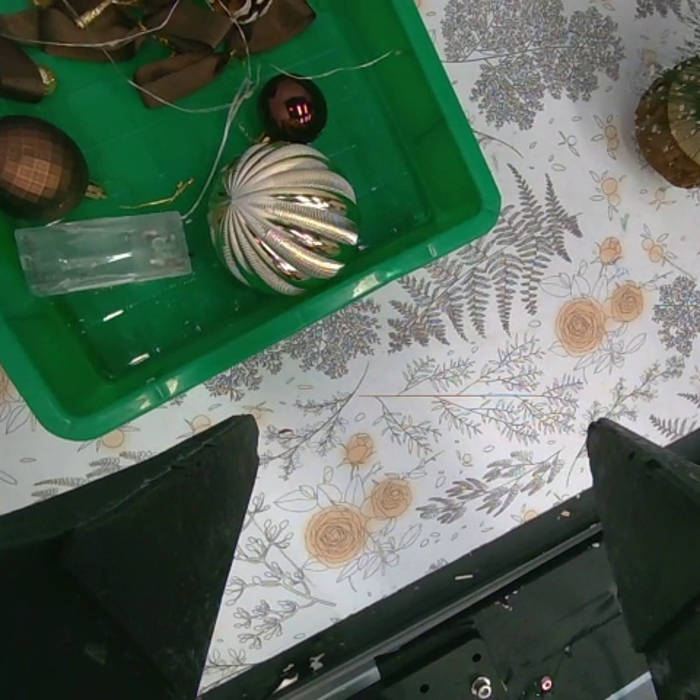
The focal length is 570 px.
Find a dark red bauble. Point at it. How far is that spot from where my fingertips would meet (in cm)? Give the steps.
Where the fingertips would meet: at (419, 429), depth ≈ 14.9 cm
Dark red bauble: at (293, 105), depth ≈ 29.6 cm
Ahead = object depth − fingertip depth = 29.6 − 14.9 = 14.7 cm
Right of the fingertips ≈ -6.7 cm
Down from the fingertips ≈ -15.0 cm
Distance = √(ahead² + right² + down²) = √(14.7² + (-6.7)² + (-15.0)²) = 22.0 cm
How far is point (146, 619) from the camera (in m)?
0.09
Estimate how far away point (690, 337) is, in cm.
42.7
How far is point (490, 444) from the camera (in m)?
0.39
